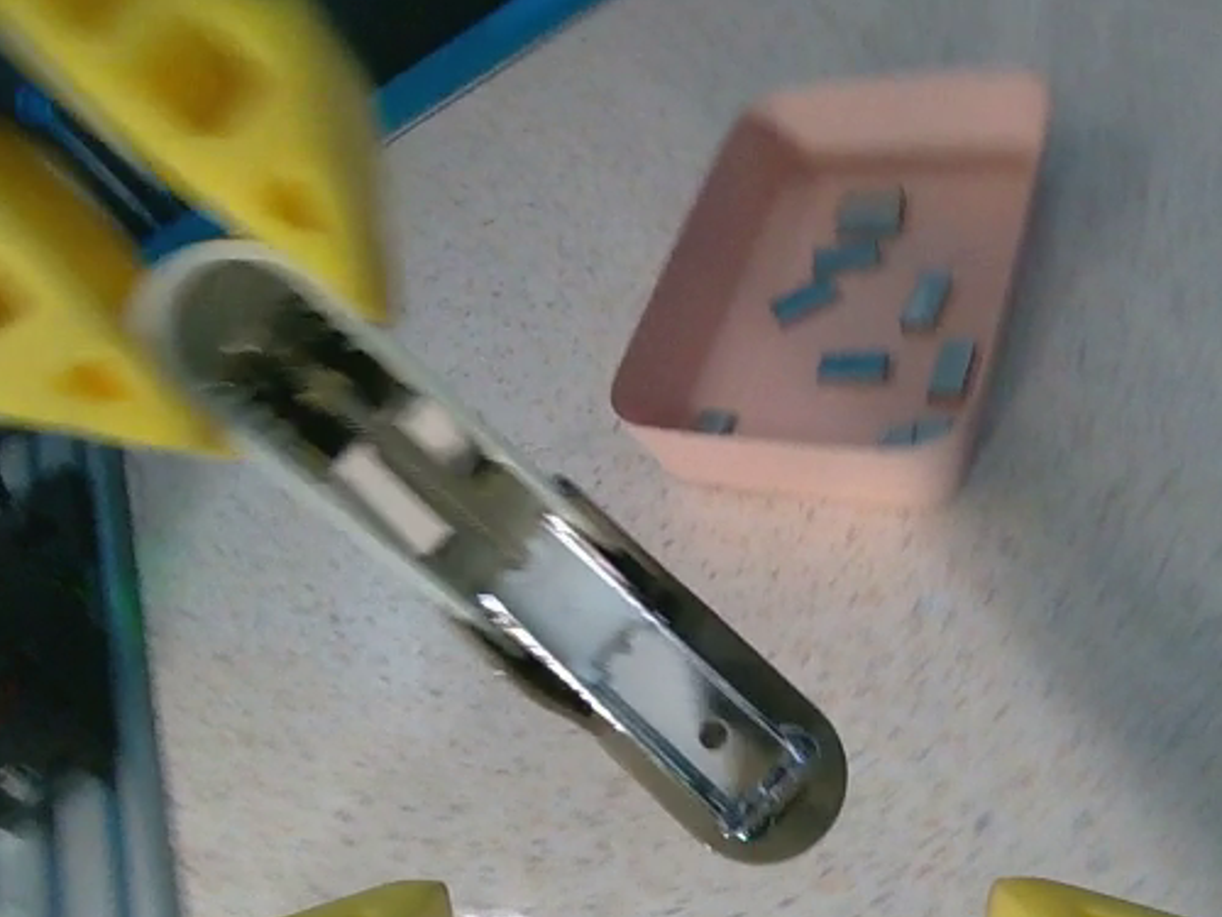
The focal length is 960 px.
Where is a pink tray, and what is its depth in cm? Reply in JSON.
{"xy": [810, 453], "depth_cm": 30.8}
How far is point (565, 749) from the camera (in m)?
0.328
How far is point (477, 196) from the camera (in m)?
0.518
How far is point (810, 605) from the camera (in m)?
0.326
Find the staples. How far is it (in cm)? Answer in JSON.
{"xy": [854, 365], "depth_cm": 36.3}
